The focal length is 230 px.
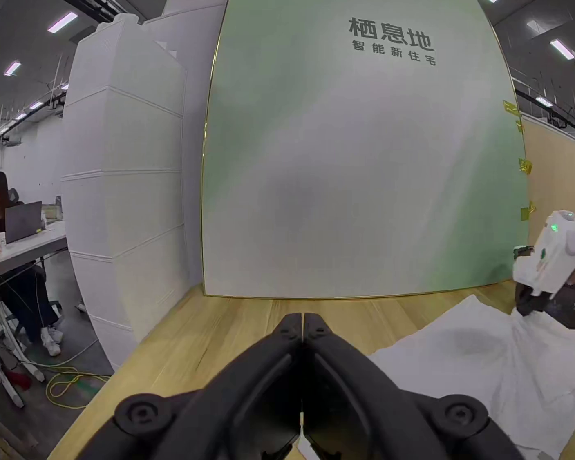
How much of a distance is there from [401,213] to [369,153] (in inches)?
7.36

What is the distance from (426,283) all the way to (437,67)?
703 mm

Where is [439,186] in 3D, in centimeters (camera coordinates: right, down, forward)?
(44.4, -12.6, 57.8)

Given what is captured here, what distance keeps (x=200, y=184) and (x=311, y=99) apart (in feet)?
1.201

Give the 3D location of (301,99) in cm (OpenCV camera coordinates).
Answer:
(3.3, -34.7, 55.4)

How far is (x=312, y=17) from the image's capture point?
1.683 ft

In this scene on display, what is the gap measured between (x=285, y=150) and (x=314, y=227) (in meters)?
0.213

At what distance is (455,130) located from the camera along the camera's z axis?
0.553 meters

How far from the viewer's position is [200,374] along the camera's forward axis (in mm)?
342

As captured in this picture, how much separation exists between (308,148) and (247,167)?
167 mm

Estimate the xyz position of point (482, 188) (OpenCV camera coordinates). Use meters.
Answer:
(0.635, -0.131, 0.572)

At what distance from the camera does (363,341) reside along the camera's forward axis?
432mm

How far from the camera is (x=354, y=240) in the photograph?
0.602 m

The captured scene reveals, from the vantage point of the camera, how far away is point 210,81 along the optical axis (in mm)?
530

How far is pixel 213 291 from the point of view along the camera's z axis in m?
0.607

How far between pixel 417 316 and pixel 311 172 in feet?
1.507

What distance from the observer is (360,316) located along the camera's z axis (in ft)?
1.715

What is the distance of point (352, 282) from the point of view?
0.622 m
